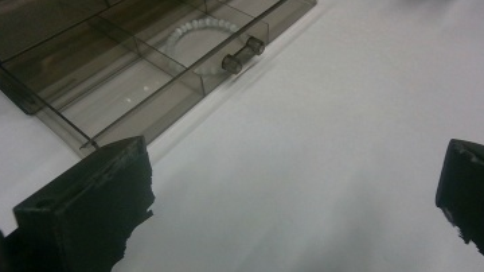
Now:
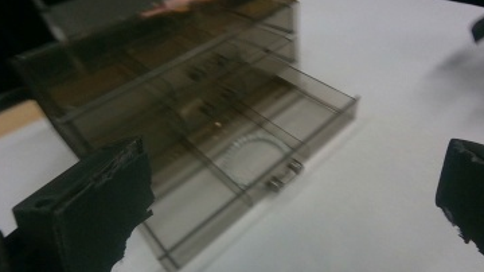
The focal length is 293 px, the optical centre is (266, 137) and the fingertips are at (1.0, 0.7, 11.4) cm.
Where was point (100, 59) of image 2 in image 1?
out of view
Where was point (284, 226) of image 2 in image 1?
[246, 111]
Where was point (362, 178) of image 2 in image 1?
[331, 59]
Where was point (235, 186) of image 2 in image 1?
[180, 66]
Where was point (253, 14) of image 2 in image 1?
out of view
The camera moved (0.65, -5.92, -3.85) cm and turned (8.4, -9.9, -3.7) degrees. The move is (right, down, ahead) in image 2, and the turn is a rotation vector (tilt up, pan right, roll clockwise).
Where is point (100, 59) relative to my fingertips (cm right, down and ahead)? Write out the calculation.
Same point in image 1: out of view, so can't triangulate
Depth by eye ≈ 29.3 cm
Right of the camera ≈ -16.8 cm
Down from the camera ≈ -7.8 cm
Offset = (right, down, depth) - fingertips = (-16.8, -7.8, 29.3) - (1.0, 0.7, 11.4) = (-17.8, -8.5, 17.9) cm
If I closed now, would that point be between the fingertips? no
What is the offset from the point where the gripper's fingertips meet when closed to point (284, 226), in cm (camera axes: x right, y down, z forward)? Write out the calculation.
Same point in image 1: (246, 111)
Lens distortion: small
Corrected for the turn = (246, 111) rotated by (-8.4, 9.9, 3.7) degrees = (297, 155)
Parallax in y = 155 - 226 = -71 px
Pixels from centre = 155 - 137 = 18 px
Depth = (focal length × move down - pixels from centre × move ahead) / parallax = (293 × (-5.92) - 18 × (-3.85)) / (-71) = (-1734.56 - (-69.3)) / (-71) = -1665.26 / (-71) = 23.5 cm
Right of the camera = (x - centre x) × depth / focal length = (284 - 266) × 23.5 / 293 = 1.4 cm
Down from the camera = (y - centre y) × depth / focal length = (226 - 137) × 23.5 / 293 = 7.1 cm
Offset = (right, down, depth) - fingertips = (1.4, 7.1, 23.5) - (1.0, 0.7, 11.4) = (0.4, 6.4, 12.1) cm
If I closed now, would that point be between the fingertips? no
